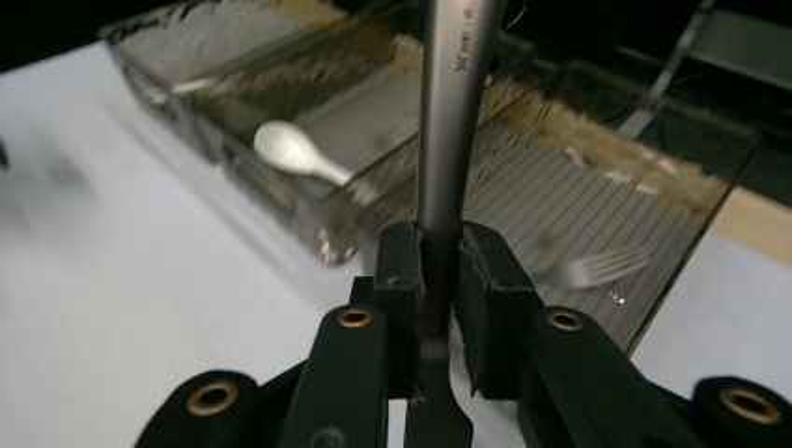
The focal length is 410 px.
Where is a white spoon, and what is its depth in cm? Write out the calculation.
Location: (297, 155)
Endpoints: (260, 127), (328, 182)
Apparent span = √((328 − 260)² + (182 − 127)²) = 87 px
True span ≈ 8.0 cm
Depth = focal length × true span / apparent span = 410 × 8.0 / 87 = 37.7 cm
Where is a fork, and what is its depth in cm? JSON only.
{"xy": [596, 269], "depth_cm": 30.3}
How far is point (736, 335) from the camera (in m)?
0.267
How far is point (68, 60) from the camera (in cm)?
49.4
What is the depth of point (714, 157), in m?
0.313
